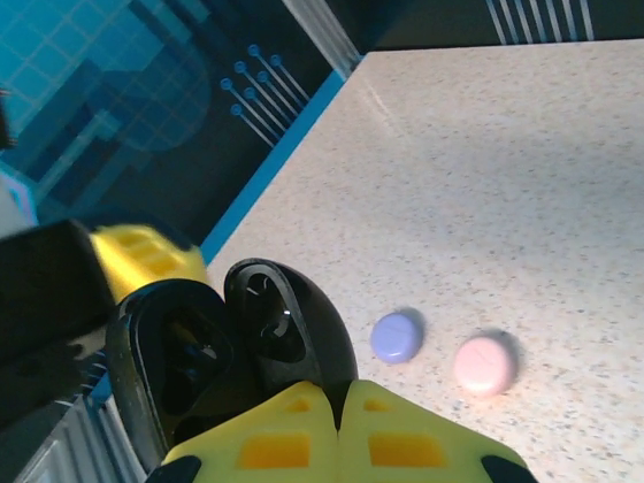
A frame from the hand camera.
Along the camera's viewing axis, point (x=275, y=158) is 0.782 metres out.
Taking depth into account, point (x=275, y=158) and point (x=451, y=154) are 0.347 metres apart.
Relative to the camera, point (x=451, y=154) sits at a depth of 0.529 metres.
